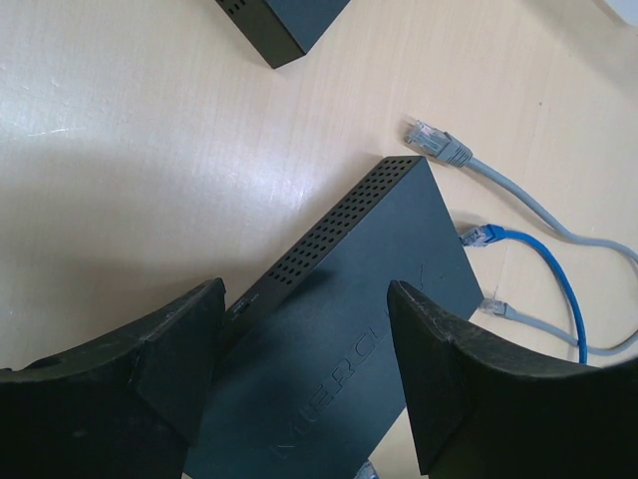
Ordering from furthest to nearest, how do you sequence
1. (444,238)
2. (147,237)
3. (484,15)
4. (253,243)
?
(484,15) → (444,238) → (253,243) → (147,237)

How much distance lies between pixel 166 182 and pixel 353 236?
0.238 ft

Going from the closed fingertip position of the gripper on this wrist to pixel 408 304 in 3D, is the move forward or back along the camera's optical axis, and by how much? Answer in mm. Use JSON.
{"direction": "back", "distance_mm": 33}

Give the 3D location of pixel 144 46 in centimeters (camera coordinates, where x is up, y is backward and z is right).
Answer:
(6.6, -12.8, -5.9)

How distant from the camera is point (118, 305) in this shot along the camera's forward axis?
135mm

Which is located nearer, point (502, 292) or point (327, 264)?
point (327, 264)

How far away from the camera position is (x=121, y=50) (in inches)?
4.90

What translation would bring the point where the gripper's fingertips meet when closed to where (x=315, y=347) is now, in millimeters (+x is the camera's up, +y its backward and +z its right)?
(-24, -5, 3)

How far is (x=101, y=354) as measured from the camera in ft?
0.261

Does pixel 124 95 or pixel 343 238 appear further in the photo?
pixel 343 238

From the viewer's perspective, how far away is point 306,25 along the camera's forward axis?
13.3cm

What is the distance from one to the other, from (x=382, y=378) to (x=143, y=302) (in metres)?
0.108

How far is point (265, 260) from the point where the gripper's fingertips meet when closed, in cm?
2.6

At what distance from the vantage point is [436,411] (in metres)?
0.089

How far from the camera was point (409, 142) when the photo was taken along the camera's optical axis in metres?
0.201

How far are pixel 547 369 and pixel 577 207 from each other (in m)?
0.330

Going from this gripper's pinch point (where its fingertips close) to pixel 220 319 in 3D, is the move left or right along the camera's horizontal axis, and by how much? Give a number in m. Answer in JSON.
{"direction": "left", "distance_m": 0.031}

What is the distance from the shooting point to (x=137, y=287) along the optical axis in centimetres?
13.8

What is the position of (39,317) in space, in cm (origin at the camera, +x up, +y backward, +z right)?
(-2.3, -12.3, -9.0)

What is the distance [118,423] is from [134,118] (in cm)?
9.8

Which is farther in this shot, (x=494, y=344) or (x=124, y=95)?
(x=124, y=95)

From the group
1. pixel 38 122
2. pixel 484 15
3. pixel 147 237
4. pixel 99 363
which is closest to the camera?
pixel 99 363

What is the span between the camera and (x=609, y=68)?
328 millimetres

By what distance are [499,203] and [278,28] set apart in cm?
19.3

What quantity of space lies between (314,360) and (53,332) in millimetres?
91

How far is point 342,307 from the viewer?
0.158 m

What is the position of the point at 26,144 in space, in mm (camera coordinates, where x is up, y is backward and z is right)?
(30, -114, -87)
